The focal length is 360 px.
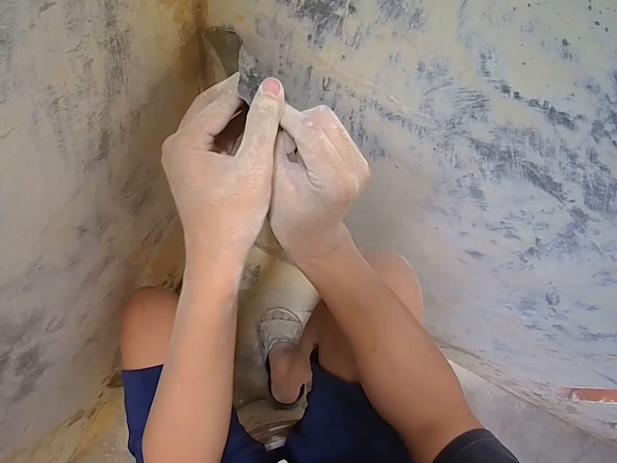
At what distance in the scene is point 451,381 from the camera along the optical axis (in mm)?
326

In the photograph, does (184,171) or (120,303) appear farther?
(120,303)

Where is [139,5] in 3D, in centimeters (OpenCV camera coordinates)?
(-9.8, -14.2, 17.5)

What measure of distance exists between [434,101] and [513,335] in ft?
1.713

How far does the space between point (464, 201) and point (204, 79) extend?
279mm

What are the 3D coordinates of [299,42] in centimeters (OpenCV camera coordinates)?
(-0.1, -13.8, 24.2)

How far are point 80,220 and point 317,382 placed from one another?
1.141 feet

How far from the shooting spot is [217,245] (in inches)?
9.02

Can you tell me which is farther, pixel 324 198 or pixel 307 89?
pixel 307 89

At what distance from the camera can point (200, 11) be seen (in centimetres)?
24.0

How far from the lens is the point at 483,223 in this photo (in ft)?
1.109

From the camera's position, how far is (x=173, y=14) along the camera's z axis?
0.216m

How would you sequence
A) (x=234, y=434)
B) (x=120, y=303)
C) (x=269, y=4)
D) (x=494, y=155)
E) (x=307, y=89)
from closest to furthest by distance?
1. (x=269, y=4)
2. (x=494, y=155)
3. (x=307, y=89)
4. (x=234, y=434)
5. (x=120, y=303)

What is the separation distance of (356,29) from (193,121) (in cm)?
12.7

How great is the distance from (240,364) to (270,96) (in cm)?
78.9

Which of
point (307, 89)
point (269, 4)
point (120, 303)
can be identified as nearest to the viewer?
point (269, 4)

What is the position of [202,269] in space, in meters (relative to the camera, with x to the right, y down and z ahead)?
(-0.070, 0.026, 0.235)

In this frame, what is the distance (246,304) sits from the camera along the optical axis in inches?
36.00

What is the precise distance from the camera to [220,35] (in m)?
0.261

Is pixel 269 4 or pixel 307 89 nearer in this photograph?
pixel 269 4

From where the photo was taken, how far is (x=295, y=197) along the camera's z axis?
0.262 meters

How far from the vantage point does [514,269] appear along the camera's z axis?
1.258 ft

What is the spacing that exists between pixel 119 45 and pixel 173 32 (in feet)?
0.201
